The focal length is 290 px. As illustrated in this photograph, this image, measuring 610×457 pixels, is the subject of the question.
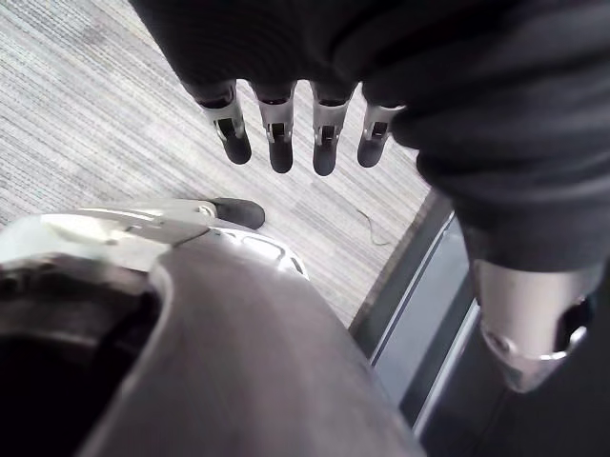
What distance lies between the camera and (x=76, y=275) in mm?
103

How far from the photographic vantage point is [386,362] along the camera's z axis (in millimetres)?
529

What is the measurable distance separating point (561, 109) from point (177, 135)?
22.66 inches

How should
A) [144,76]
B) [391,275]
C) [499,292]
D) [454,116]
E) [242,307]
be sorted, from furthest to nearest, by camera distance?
[391,275] → [144,76] → [242,307] → [499,292] → [454,116]

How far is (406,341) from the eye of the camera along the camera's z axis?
1.765 feet

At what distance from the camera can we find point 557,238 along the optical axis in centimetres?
6.1

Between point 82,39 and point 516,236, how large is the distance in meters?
0.67

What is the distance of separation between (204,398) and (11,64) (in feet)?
2.20

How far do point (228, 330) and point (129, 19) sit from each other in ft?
2.09

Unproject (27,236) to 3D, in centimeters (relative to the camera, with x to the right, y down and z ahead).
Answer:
(-14.5, 0.0, 14.5)

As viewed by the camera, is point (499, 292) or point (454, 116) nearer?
point (454, 116)

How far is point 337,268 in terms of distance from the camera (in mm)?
621

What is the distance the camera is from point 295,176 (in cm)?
58.8

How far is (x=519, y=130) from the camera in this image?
0.05 m

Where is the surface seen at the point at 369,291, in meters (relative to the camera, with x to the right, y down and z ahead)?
(0.121, 0.122, 0.644)

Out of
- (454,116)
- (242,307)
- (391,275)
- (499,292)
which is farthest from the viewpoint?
(391,275)

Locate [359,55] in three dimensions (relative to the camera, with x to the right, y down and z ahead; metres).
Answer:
(0.009, -0.038, 0.061)

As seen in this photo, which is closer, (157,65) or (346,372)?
(346,372)

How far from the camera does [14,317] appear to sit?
8.1 centimetres

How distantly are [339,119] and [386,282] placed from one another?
555mm

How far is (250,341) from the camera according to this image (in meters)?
0.08

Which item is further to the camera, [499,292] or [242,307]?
[242,307]

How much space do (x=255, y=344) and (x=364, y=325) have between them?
23.01 inches
